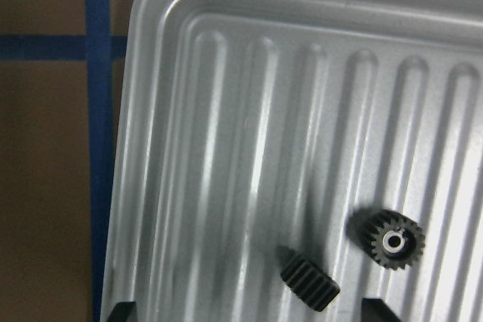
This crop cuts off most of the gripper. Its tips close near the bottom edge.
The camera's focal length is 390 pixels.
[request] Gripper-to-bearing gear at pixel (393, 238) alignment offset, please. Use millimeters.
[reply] Right by 58 millimetres and up by 32 millimetres
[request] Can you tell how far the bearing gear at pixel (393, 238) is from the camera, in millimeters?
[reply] 153 millimetres
